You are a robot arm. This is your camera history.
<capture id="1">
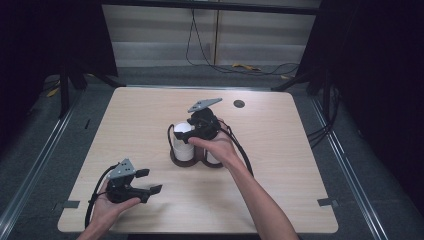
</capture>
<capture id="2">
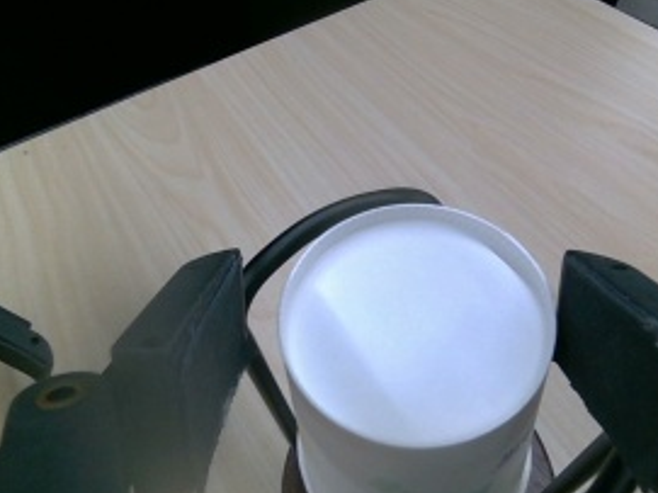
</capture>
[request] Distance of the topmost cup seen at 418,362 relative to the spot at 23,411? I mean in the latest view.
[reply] A string stretched from the spot at 23,411 to the topmost cup seen at 418,362 would measure 5.4 cm.
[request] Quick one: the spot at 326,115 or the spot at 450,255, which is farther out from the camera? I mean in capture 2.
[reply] Of the pair the spot at 450,255 and the spot at 326,115, the one farther out is the spot at 326,115.
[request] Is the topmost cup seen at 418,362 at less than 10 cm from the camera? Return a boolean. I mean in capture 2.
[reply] true
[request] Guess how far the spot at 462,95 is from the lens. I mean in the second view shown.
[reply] The camera depth at the spot at 462,95 is 36.0 cm.
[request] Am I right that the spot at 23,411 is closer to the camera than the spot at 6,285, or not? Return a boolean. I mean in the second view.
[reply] true
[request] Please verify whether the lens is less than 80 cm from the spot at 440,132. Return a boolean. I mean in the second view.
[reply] true
